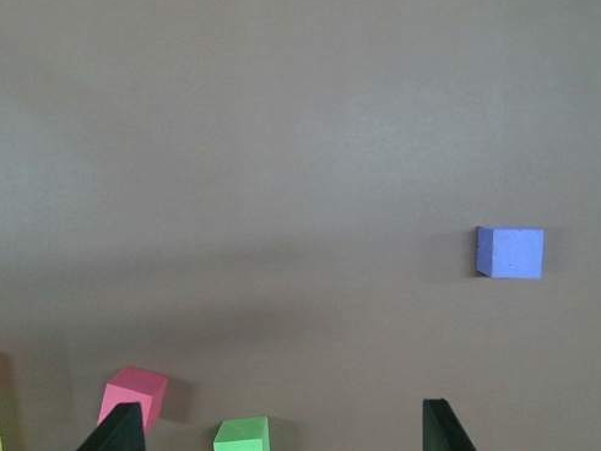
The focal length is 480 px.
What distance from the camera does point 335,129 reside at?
23.80 inches

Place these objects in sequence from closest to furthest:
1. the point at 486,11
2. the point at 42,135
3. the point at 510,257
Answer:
the point at 510,257 < the point at 486,11 < the point at 42,135

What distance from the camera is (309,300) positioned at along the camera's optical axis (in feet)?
2.040

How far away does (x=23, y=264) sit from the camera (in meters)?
0.638

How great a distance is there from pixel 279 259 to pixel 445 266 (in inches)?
8.53

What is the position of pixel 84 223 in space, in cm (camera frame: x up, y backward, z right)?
(0.2, -63.0, -28.4)

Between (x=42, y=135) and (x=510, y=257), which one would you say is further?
(x=42, y=135)

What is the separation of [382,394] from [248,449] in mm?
186

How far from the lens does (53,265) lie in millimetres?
636

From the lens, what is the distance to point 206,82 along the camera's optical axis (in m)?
0.609

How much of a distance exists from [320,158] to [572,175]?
1.054ft

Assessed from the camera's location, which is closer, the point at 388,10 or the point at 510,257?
the point at 510,257

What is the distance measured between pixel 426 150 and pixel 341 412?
364mm

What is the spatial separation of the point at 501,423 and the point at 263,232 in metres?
0.409

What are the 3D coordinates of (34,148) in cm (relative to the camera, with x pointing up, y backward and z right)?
(10.0, -62.6, -34.5)

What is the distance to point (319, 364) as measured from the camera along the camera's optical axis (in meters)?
0.628

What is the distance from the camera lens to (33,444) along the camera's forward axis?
2.154ft

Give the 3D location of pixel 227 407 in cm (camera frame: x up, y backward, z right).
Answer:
(-24.6, -63.9, -9.8)

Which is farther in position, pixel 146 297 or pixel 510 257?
pixel 146 297

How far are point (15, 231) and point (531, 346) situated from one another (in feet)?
2.294

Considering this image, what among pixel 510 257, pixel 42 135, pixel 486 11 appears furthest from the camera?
pixel 42 135

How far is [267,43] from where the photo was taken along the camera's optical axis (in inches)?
23.66

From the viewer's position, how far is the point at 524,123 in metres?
0.591
